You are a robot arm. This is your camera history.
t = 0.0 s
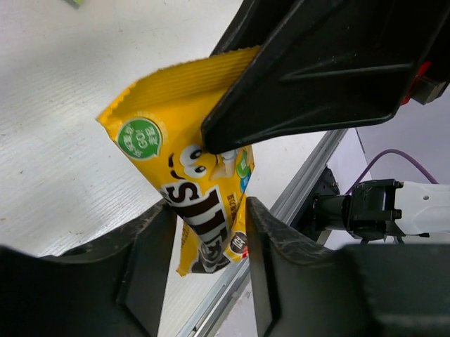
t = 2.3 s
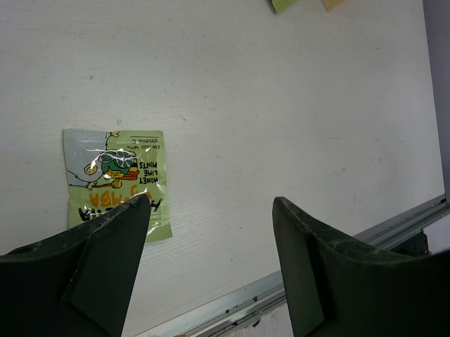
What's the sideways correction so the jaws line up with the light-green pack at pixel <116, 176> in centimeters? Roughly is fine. Left: 9 centimetres
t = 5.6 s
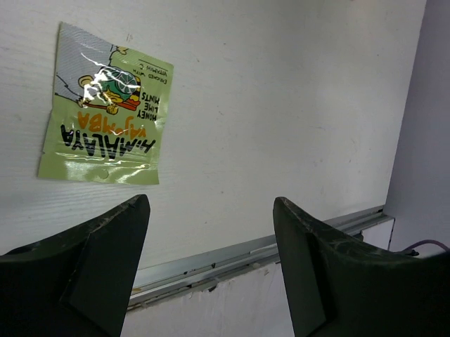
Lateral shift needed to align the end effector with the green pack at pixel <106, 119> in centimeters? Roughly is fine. Left: 8 centimetres
